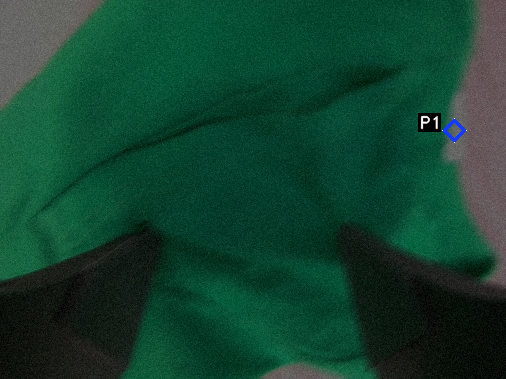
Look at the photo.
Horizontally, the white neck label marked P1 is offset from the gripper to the right.
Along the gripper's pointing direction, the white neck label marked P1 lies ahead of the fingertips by 3.5 cm.
